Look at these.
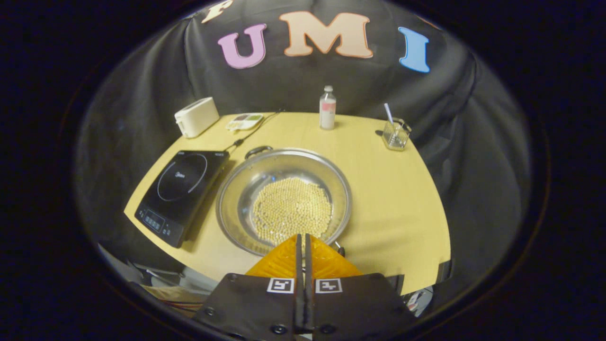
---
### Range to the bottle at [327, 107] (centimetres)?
53.7

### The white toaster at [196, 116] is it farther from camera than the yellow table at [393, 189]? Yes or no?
yes

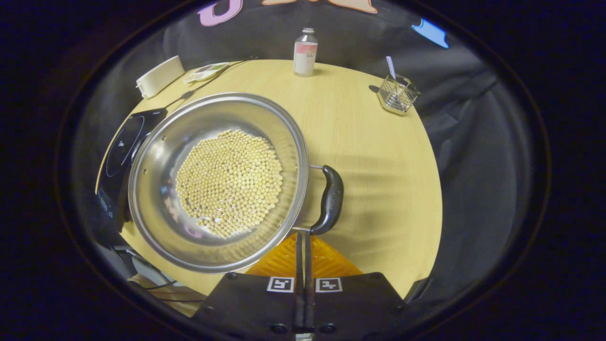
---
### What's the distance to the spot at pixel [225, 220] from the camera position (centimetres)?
18.8

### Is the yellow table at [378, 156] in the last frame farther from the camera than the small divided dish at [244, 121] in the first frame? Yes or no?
no

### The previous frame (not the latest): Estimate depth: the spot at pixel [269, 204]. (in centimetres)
34.4

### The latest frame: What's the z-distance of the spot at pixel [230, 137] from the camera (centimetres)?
24.1

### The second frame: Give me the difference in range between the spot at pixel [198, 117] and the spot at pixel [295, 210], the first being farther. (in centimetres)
6.0

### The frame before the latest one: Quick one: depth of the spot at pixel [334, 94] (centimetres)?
63.3

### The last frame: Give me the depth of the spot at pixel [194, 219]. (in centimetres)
18.3

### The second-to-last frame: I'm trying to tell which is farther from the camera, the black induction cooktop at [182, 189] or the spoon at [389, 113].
spoon

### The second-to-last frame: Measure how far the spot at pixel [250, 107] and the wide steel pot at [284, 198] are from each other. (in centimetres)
66.2

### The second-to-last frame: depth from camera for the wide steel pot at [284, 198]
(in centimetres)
35.8

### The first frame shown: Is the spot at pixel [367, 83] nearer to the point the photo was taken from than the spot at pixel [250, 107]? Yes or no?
yes

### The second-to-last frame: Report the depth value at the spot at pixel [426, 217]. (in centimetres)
29.3

